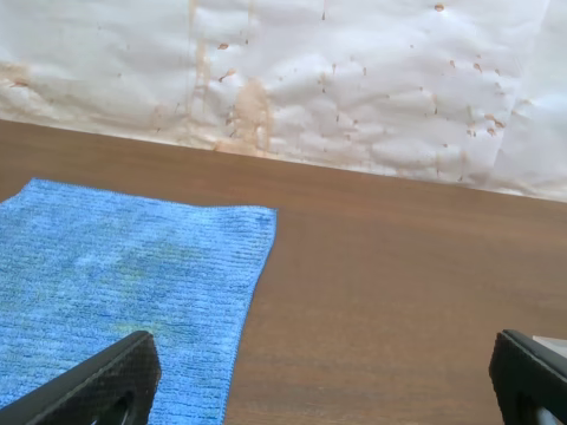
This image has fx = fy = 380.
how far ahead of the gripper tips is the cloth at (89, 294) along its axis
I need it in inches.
The approach depth from the fingertips to the cloth at (89, 294) is about 6.5 inches.
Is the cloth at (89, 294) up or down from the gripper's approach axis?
In the gripper's own frame, the vertical direction toward the cloth at (89, 294) is down.
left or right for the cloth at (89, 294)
Relative to my fingers, the cloth at (89, 294) is on my left.
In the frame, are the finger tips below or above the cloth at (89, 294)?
In the frame, the finger tips are below the cloth at (89, 294).
